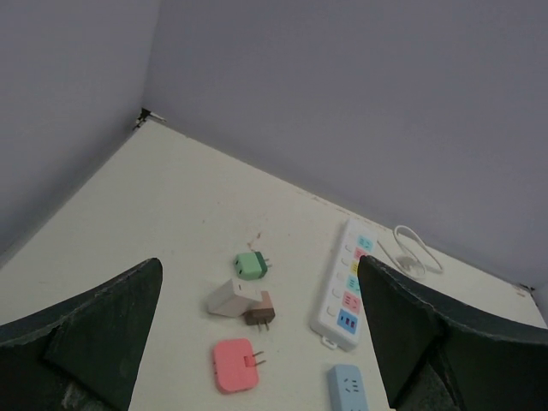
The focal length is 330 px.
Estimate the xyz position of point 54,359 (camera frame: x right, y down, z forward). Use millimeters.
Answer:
(-52, 35, 76)

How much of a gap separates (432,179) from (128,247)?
2.168ft

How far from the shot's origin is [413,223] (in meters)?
0.87

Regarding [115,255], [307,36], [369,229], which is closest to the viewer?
[115,255]

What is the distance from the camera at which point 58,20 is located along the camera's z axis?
386mm

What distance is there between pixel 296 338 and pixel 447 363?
474mm

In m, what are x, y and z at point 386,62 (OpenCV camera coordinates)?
(0.204, -0.276, 0.630)

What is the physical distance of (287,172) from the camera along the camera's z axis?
2.698 ft

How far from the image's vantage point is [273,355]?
0.48m

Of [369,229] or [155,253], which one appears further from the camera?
[369,229]

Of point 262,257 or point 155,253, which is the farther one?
point 262,257

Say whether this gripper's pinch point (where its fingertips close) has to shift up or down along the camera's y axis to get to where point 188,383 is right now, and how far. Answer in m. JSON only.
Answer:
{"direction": "down", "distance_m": 0.193}

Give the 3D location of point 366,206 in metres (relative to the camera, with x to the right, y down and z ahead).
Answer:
(0.221, -0.004, 0.854)

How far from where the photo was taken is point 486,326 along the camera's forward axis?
0.240ft

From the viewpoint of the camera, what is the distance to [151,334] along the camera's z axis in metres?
0.43

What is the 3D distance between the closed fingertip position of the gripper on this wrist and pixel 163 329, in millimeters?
357

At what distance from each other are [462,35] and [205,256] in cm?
59.0

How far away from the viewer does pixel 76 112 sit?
510mm

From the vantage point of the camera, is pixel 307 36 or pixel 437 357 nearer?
pixel 437 357

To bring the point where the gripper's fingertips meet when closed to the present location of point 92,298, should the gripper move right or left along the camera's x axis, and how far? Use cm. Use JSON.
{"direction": "left", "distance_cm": 4.7}

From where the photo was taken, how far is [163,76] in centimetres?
71.5

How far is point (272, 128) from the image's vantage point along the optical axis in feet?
2.48

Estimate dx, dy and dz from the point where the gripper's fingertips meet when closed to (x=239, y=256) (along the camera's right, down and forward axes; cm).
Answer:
(-5.8, 5.5, 40.2)

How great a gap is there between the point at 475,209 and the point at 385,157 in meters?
0.28

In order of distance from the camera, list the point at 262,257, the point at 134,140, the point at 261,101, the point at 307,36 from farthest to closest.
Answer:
1. the point at 261,101
2. the point at 134,140
3. the point at 307,36
4. the point at 262,257

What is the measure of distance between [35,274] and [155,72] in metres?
0.48

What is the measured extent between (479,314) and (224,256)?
1.664 ft
